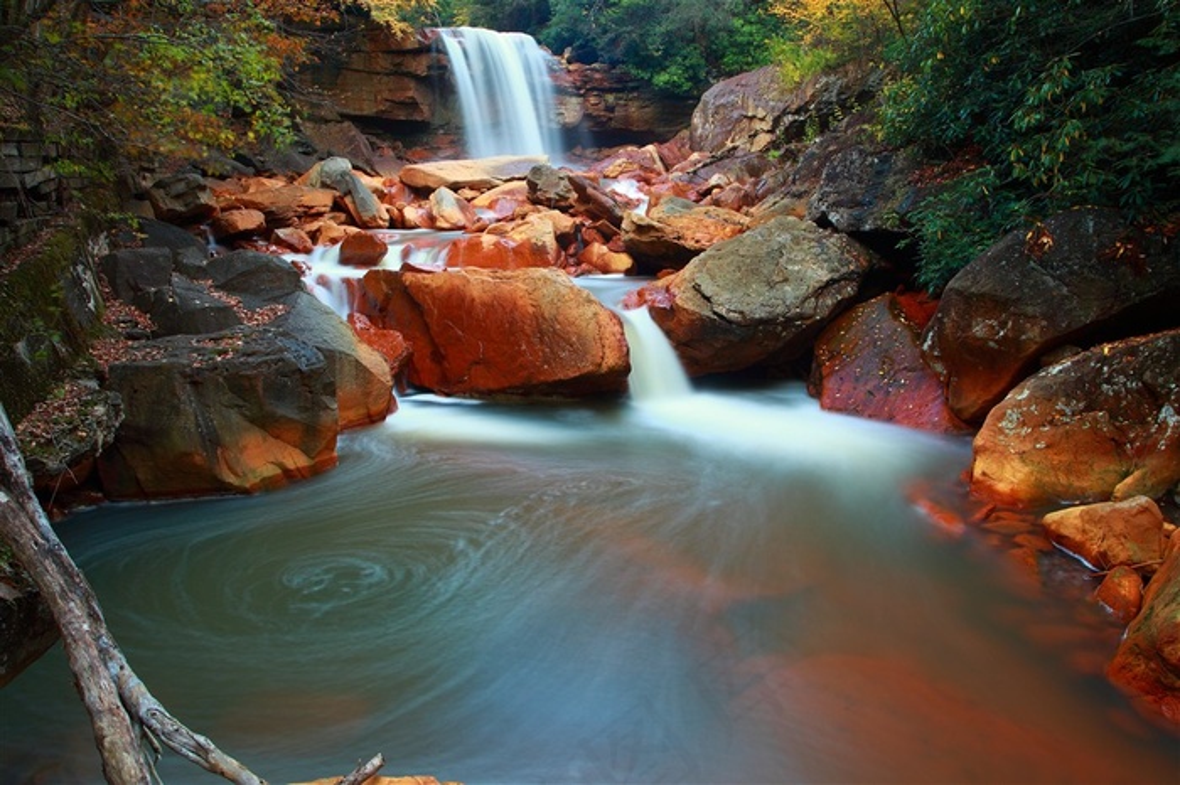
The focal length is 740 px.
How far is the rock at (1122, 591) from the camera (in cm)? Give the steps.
Edge pixels: (1102, 577), (1141, 608)
Real span ≈ 28.0 cm
Apparent span = sqrt((1141 - 1102)^2 + (608 - 577)^2) = 50 px
Depth = focal length * real span / apparent span = 740 * 28.0 / 50 = 414.4 cm
